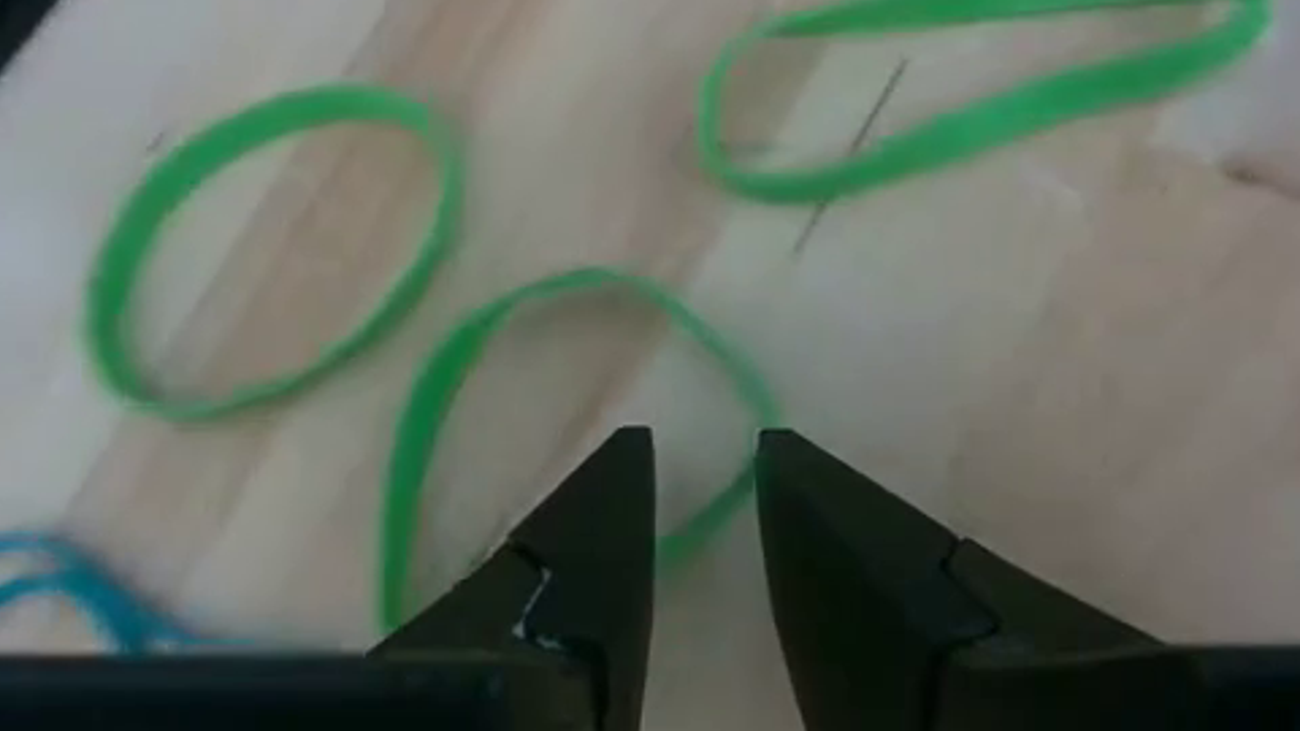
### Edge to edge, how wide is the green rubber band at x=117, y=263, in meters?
0.069

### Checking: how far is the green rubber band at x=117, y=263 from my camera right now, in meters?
0.146

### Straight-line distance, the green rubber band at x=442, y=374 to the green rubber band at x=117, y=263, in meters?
0.064

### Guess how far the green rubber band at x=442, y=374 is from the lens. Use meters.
0.128

